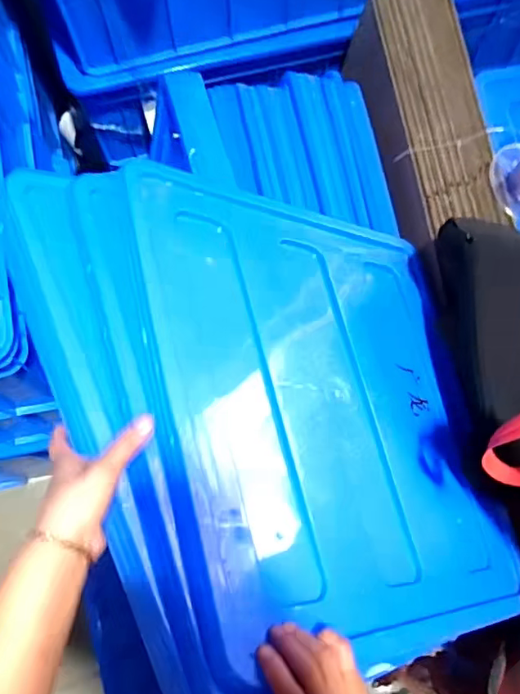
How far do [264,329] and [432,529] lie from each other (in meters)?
0.32

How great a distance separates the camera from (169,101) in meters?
1.00

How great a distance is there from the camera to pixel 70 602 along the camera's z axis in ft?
1.17

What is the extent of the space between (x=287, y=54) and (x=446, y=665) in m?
1.17

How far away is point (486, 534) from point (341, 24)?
979 mm

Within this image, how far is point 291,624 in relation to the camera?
405 mm

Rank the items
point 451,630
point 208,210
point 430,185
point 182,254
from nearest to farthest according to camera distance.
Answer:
point 451,630 < point 182,254 < point 208,210 < point 430,185

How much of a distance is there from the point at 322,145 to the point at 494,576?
0.75m

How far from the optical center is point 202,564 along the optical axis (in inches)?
15.61

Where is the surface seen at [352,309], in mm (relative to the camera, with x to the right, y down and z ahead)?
(131, -42, 744)

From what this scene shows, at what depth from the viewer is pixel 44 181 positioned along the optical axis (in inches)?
24.15

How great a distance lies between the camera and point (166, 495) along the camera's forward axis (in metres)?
0.43

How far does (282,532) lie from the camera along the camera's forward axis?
1.546 ft

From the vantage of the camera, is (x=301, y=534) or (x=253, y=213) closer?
(x=301, y=534)

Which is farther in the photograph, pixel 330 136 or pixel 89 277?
pixel 330 136

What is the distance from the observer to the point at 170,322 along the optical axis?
0.56m

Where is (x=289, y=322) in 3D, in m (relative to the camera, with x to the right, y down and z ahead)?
(0.038, -0.023, 0.668)

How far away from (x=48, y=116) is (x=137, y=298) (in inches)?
41.45

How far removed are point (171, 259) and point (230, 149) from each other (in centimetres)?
40.7

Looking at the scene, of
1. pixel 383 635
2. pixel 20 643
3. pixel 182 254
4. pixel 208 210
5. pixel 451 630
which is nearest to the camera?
pixel 20 643

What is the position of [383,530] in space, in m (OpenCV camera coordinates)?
(0.139, 0.209, 0.547)

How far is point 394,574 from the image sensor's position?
0.52m

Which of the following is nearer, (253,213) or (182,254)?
(182,254)
